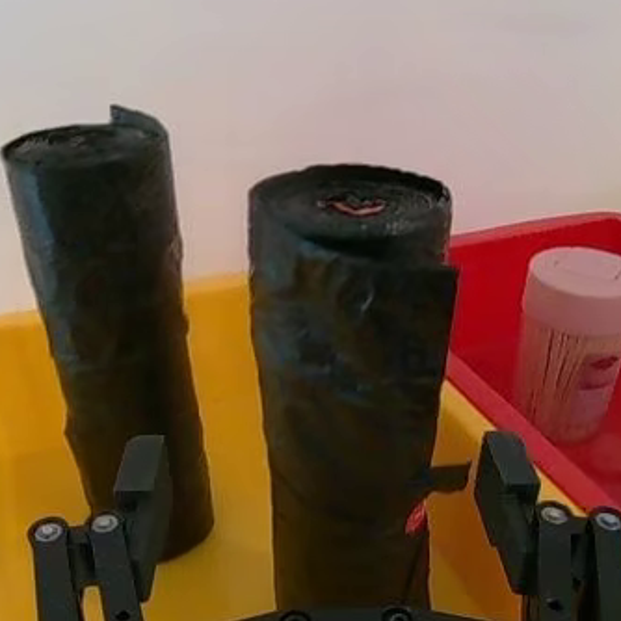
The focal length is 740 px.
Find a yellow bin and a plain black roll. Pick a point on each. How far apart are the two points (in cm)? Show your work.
Yellow bin: pixel (10, 475), depth ≈ 33.1 cm
Plain black roll: pixel (92, 186), depth ≈ 20.1 cm
Difference in the image plane ≈ 12.5 cm
Depth difference = 33.1 - 20.1 = 13.0 cm
Straight-line distance = √(difference in the image plane² + depth difference²) = √(12.5² + 13.0²) = 18.0 cm
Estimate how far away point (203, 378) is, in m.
0.358
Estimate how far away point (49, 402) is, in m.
0.339
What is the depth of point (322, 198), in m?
0.173
